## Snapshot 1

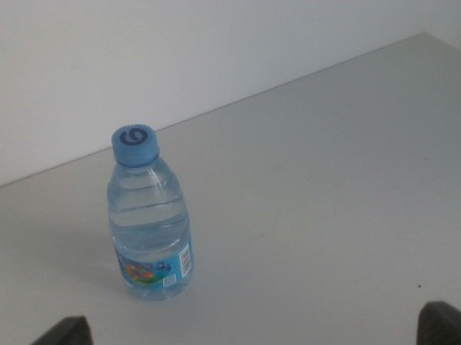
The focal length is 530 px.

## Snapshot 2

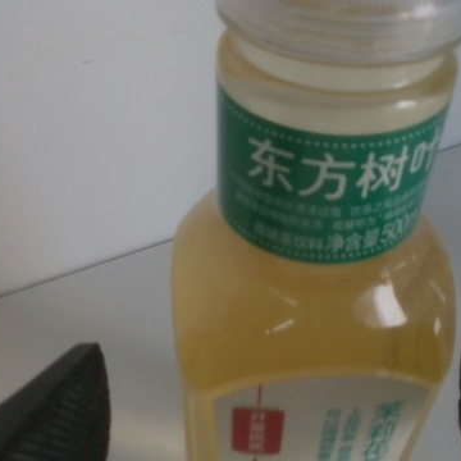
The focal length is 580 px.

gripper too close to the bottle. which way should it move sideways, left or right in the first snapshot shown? right
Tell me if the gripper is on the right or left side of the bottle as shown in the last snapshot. left
